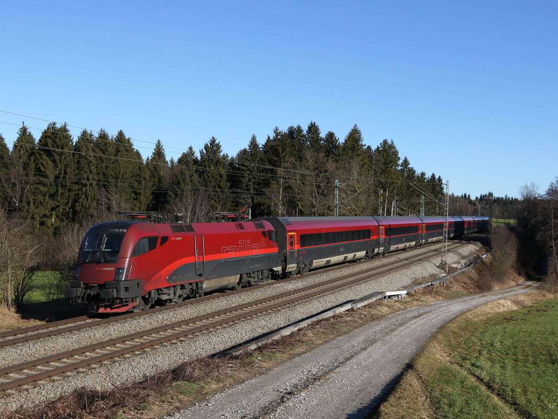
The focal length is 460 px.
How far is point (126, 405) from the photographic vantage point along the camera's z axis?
26.7ft

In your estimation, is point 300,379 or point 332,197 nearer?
point 300,379

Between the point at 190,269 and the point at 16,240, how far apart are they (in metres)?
6.98

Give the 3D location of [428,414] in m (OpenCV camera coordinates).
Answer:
(2.83, 3.86, 8.67)

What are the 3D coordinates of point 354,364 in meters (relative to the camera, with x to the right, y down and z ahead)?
(1.91, 3.93, 11.61)

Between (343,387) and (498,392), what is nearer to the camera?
(343,387)

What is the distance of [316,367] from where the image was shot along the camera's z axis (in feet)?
36.8

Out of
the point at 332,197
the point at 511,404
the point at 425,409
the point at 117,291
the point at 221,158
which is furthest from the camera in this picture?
the point at 221,158

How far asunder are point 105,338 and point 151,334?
1.33m

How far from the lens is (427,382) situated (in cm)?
1065

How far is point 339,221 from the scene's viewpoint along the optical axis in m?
31.7

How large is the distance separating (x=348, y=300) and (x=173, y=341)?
10.4 m

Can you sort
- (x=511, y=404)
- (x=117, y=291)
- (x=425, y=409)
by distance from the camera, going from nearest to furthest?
(x=425, y=409) < (x=511, y=404) < (x=117, y=291)

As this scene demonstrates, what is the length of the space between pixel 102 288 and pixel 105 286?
238 millimetres

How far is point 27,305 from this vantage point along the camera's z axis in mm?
18137

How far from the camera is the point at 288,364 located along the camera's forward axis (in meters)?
11.3

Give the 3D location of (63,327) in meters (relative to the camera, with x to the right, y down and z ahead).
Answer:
(-6.84, 3.73, 14.36)

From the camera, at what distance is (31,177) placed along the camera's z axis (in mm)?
51628

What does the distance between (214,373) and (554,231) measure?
196 ft

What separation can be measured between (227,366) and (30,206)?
1889 inches

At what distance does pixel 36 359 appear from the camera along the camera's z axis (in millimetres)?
11320

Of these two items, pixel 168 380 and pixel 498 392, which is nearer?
pixel 168 380

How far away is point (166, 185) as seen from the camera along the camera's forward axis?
215ft
